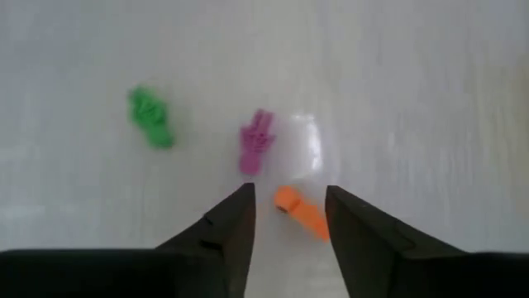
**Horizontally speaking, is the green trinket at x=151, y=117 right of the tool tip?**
no

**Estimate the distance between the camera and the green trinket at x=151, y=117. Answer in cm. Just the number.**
14.3

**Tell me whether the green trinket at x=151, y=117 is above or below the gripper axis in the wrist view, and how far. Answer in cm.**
up: 2.2

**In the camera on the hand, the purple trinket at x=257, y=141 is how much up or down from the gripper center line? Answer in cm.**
up: 0.8

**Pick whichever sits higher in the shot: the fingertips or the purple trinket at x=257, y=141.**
the purple trinket at x=257, y=141

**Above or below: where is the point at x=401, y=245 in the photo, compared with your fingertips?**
below

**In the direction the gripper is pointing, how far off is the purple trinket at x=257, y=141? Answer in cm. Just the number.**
4.5

